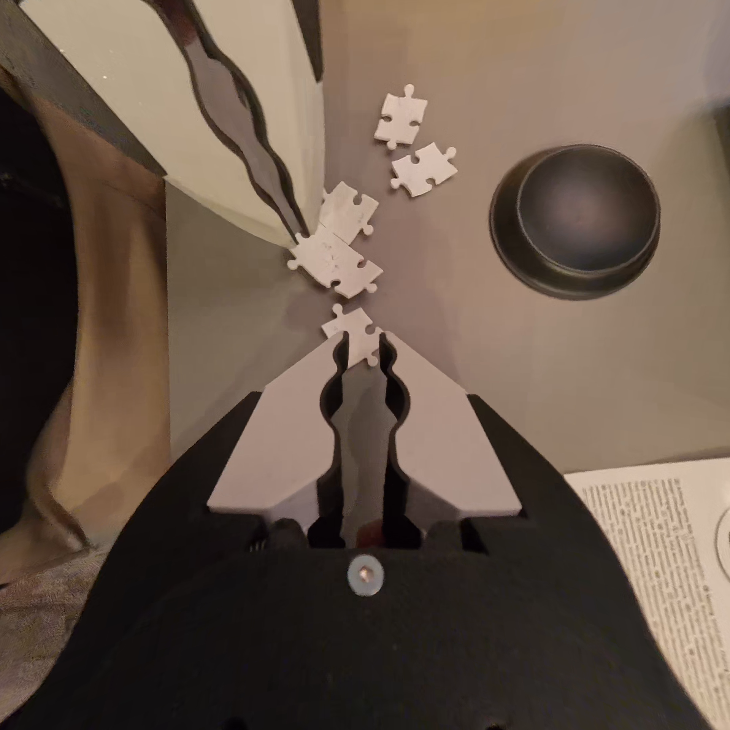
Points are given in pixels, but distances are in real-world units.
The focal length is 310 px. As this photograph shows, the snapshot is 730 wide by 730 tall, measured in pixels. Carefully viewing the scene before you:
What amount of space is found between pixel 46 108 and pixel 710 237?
1.357ft

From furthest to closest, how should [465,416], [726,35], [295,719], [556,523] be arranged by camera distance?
[726,35], [465,416], [556,523], [295,719]

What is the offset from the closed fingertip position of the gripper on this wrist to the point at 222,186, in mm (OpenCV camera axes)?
(-53, -50, -40)

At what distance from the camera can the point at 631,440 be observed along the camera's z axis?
0.16 m

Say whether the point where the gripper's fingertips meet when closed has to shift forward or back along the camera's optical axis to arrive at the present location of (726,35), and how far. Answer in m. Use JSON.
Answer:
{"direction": "forward", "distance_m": 0.030}

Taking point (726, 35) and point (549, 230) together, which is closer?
point (549, 230)

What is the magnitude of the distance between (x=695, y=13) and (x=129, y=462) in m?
0.43

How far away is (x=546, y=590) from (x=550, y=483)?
2.6cm

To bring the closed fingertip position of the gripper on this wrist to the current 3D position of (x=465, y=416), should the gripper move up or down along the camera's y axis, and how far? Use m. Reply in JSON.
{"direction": "down", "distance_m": 0.029}

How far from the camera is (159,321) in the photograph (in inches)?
7.78

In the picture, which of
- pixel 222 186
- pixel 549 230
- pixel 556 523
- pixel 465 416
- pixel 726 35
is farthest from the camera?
pixel 726 35

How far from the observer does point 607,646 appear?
0.04m

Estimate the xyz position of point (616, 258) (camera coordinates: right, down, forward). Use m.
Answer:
(0.129, -0.054, 0.157)

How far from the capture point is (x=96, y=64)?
0.08 m

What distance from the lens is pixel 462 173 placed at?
18.0cm

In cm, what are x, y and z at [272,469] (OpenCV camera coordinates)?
(-2.2, 2.4, 7.1)

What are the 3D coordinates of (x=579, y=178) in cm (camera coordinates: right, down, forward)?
(11.4, -9.9, 16.3)

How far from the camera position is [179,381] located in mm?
171

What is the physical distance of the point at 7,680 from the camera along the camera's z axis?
82.0 cm

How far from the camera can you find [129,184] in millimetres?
228

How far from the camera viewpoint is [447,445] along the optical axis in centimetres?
7.8

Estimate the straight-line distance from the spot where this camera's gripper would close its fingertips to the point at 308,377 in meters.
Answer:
0.06

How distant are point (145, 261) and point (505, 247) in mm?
232

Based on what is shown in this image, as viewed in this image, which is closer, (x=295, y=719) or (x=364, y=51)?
(x=295, y=719)

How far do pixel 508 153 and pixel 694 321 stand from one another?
0.449 feet

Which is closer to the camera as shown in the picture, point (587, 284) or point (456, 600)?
point (456, 600)

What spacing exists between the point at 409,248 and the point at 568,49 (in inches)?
6.26
